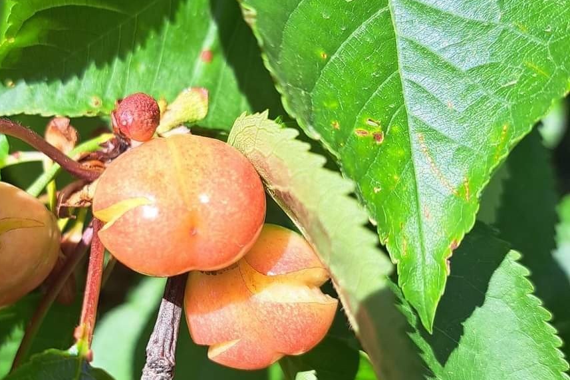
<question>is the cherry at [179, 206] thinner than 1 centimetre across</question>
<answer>No</answer>
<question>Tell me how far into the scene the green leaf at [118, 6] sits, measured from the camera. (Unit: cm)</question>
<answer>17.4</answer>
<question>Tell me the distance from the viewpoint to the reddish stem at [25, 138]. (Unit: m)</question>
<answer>0.160</answer>
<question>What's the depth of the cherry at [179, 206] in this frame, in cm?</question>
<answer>14.0</answer>
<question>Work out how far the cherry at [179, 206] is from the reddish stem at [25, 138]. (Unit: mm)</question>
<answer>31</answer>
